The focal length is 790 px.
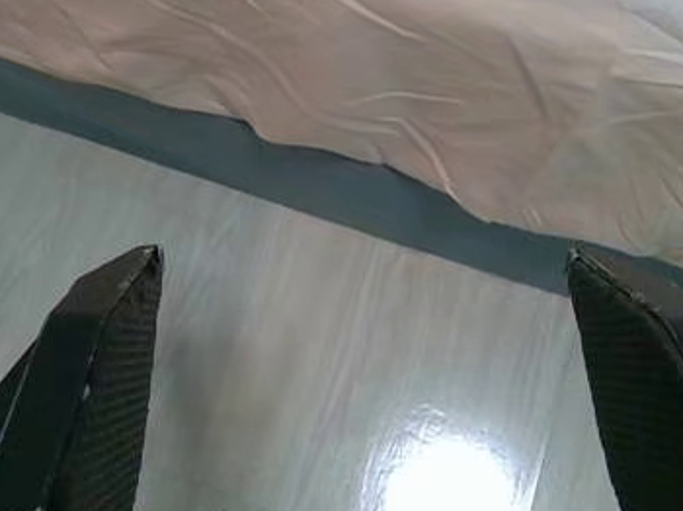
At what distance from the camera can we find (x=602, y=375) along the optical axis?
0.11 meters

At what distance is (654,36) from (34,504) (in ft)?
1.21

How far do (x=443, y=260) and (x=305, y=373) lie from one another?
0.16 metres

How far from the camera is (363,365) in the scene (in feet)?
2.37

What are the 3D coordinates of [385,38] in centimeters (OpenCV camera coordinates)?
(2.3, -11.5, 41.2)

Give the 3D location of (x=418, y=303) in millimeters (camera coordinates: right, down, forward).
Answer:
(69, 42, 734)

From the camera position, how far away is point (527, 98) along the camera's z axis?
412mm

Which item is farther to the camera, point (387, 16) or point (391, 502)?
point (391, 502)

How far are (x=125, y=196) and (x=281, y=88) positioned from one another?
341 millimetres

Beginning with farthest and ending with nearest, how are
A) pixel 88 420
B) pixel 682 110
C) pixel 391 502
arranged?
pixel 391 502, pixel 682 110, pixel 88 420

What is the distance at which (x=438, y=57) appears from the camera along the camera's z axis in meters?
0.41

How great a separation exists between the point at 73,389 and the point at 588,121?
0.37m

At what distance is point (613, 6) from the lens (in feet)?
1.21

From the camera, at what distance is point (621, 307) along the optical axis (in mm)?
97

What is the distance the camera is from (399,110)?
468 mm

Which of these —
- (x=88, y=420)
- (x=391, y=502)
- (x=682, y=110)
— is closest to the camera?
(x=88, y=420)

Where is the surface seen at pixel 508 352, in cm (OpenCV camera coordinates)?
(14.6, 8.3, 72.1)

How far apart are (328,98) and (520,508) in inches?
15.68

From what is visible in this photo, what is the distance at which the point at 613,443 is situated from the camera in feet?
0.34

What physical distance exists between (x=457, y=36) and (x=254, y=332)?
1.336ft

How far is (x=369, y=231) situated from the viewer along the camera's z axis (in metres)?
0.74

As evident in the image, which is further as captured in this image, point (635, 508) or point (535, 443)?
point (535, 443)

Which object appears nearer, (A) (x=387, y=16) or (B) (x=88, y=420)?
(B) (x=88, y=420)
